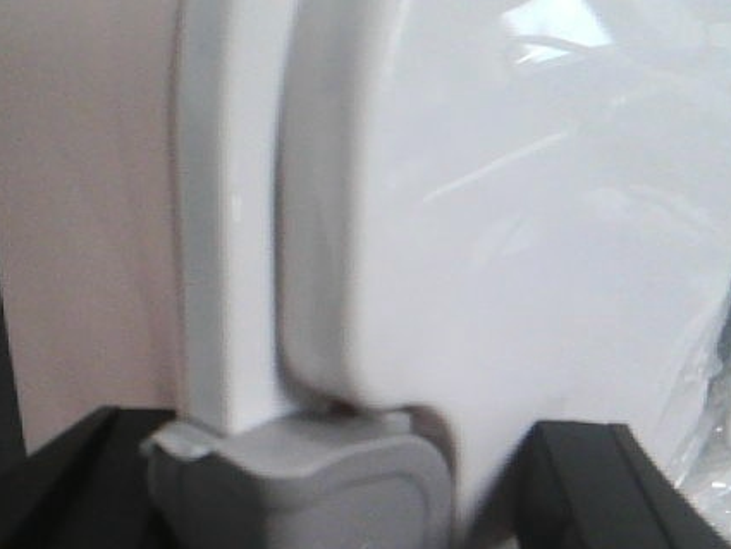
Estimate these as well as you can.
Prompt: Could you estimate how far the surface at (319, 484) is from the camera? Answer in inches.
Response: ~3.2 inches.

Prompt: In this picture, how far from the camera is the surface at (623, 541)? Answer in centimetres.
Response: ~8.4 centimetres.

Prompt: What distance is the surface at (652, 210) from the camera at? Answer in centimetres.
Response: ~11.7 centimetres.

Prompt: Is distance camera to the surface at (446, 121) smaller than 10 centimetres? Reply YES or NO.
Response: YES.

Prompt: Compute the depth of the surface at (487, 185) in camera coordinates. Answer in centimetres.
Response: ~9.2 centimetres.

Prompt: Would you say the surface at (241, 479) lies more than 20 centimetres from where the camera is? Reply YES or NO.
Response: NO.

